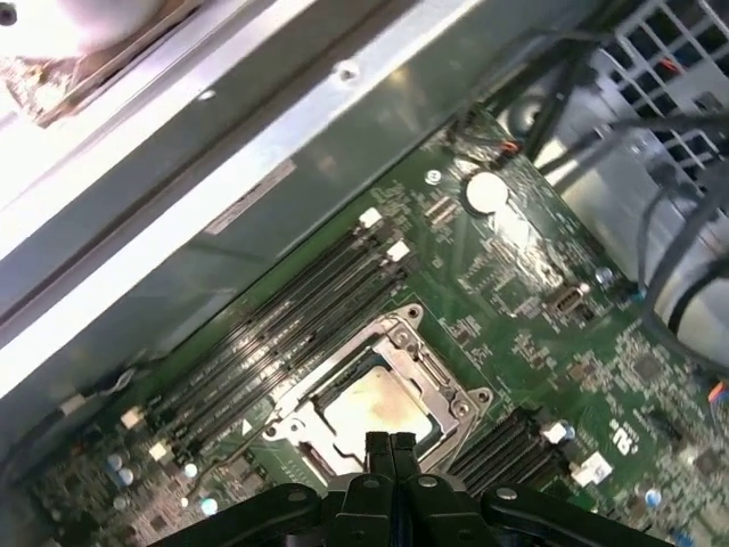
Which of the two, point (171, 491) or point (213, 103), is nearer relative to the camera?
point (213, 103)

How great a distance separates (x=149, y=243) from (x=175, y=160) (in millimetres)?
16

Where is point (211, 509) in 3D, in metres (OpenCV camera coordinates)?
(-0.076, 0.117, 0.226)

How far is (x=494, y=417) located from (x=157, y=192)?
20.1 centimetres

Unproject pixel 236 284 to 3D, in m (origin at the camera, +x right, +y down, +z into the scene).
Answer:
(-0.058, 0.003, 0.208)

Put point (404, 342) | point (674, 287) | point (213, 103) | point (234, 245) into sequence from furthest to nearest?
1. point (674, 287)
2. point (404, 342)
3. point (234, 245)
4. point (213, 103)

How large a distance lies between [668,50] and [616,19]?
1.13 inches

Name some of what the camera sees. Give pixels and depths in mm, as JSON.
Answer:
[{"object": "cover", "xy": [435, 403], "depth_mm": 222}]

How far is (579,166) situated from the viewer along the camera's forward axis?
0.805 feet

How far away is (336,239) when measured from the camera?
227mm

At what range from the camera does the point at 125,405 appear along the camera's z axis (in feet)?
0.743

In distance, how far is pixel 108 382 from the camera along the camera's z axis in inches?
7.90

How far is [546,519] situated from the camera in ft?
0.324

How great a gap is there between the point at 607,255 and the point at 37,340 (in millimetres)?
239

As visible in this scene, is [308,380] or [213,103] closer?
[213,103]

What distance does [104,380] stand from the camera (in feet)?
0.645

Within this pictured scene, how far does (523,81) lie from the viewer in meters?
0.244

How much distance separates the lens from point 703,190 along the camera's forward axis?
23.7 centimetres
